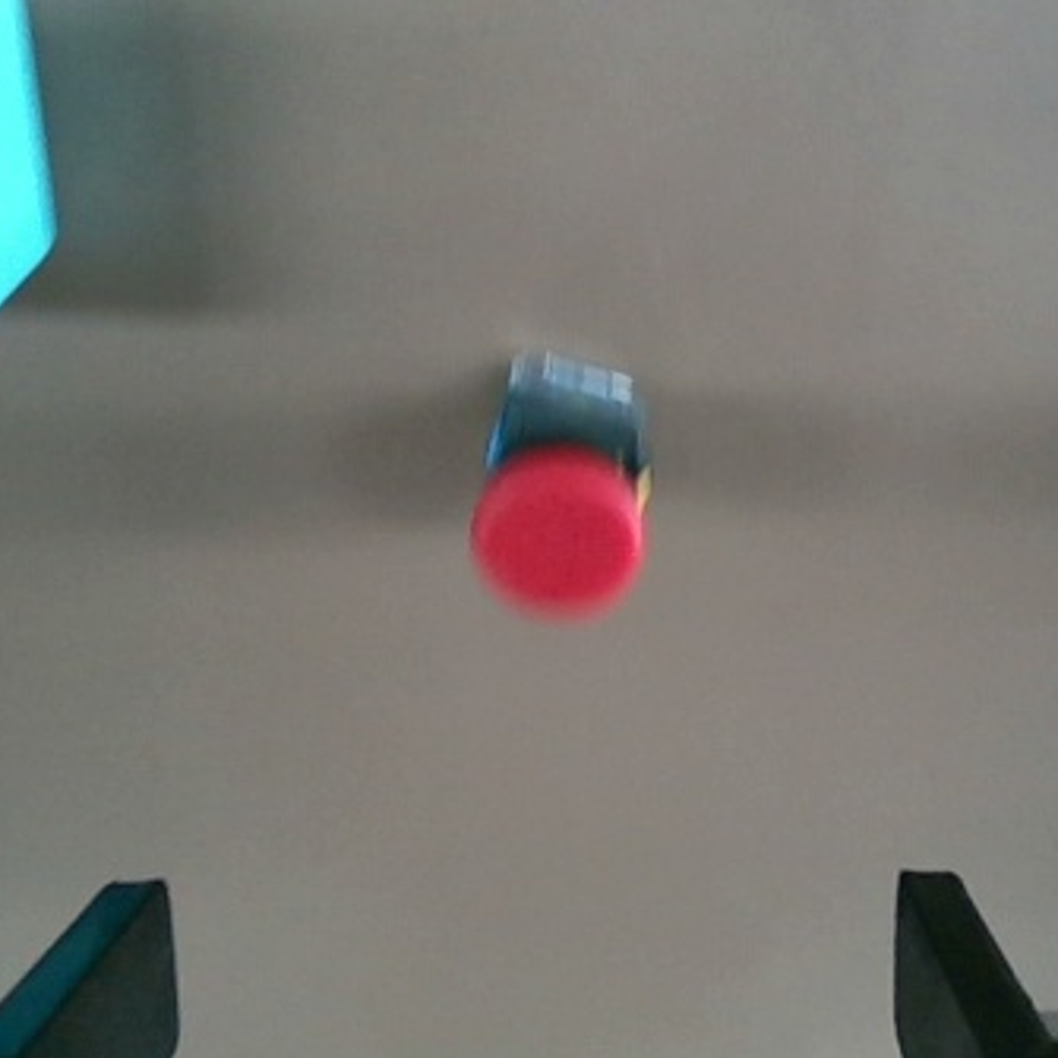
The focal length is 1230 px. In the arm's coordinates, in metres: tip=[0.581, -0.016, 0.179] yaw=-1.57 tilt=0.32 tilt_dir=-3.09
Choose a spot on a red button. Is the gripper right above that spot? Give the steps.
Red button: at (557, 532)
Where the gripper would land: (562, 527)
Error right in the image: about -0.001 m
Error up in the image: about -0.002 m
Image right, in the arm's axes = (cos(yaw), sin(yaw)) = (cos(-1.57), sin(-1.57)) = (0.001, -1.000)
Image up, in the arm's axes = (-sin(yaw), cos(yaw)) = (1.000, 0.001)
Move = error right * image right + error up * image up = -0.001 * (0.001, -1.000) + (-0.002) * (1.000, 0.001) = (-0.002, 0.001) m
Goal = tip + move = (0.581, -0.016) + (-0.002, 0.001) = (0.579, -0.015) m
Length of the move = sqrt((-0.002)^2 + 0.001^2) = 0.002 m
Lined up (within 0.02 m)? 0.002 < 0.02, so yes
